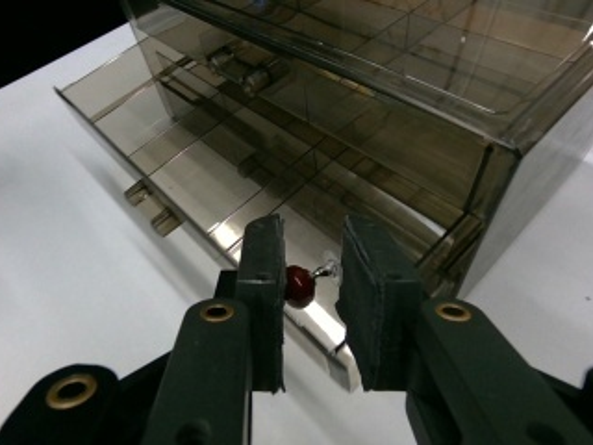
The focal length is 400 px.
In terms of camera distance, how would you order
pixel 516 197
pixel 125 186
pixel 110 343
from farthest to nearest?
1. pixel 125 186
2. pixel 110 343
3. pixel 516 197

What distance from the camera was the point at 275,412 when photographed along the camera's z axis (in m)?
0.170

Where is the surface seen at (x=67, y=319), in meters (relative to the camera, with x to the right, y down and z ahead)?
(-0.122, 0.052, 0.208)

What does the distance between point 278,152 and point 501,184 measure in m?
0.129

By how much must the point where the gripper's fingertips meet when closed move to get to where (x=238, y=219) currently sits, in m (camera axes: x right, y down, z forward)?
(-0.038, -0.008, 0.124)

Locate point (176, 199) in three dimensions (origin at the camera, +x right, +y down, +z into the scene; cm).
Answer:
(-7.6, -1.5, 25.3)

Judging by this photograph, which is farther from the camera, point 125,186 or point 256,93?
point 125,186

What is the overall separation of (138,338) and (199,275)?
1.72 inches

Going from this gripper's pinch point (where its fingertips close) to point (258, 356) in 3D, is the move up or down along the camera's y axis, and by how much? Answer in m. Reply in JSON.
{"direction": "down", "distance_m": 0.017}

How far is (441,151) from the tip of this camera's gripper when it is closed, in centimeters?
5.0

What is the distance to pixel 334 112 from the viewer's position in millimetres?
151

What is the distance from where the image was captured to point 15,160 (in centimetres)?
29.6

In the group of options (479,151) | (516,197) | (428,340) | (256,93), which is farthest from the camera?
(256,93)

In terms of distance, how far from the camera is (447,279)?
0.157 meters

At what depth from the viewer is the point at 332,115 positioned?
153mm

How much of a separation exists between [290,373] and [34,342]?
0.135 m

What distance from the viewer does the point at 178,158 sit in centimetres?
27.6

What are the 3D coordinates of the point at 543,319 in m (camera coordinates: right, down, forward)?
(0.110, 0.043, 0.184)

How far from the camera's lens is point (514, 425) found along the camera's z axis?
47 mm

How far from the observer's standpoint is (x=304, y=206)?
0.228 meters

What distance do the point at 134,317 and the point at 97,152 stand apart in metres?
0.148

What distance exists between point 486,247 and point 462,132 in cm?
5.2

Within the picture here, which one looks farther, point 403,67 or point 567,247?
point 567,247

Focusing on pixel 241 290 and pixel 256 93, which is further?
pixel 256 93

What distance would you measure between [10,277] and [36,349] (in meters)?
0.057

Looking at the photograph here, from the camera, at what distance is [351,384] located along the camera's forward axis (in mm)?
127

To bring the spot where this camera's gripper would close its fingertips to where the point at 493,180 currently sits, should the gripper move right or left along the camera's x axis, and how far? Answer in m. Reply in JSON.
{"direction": "right", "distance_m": 0.051}
